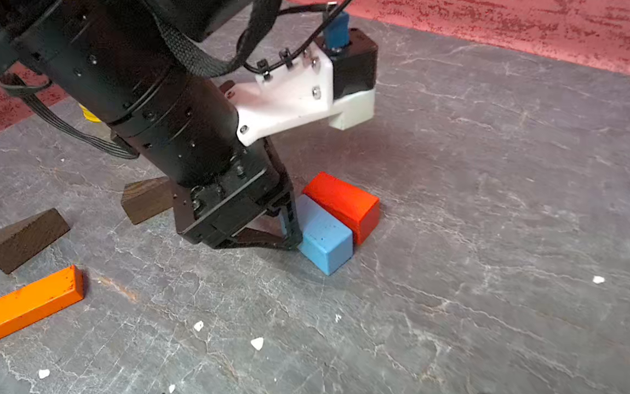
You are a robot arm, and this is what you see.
Camera-to-spot at (x=236, y=274) range (millimetres)? Just the number.
=> 297
Give me the range from the camera to the spot at (x=34, y=391). (Unit: millimetres) Just the number.
=> 240
How far is the spot at (x=385, y=239) from where the picture was taken (millimetres)? Just the number.
=> 311
the depth at the spot at (x=162, y=367) (millimetres)? Just the number.
=> 247
The spot at (x=162, y=367) from the spot at (x=114, y=81), distance (millimetres)? Just the number.
=> 184
please estimate depth for the spot at (x=74, y=271)
(Unit: millimetres) Just the number.
=> 293
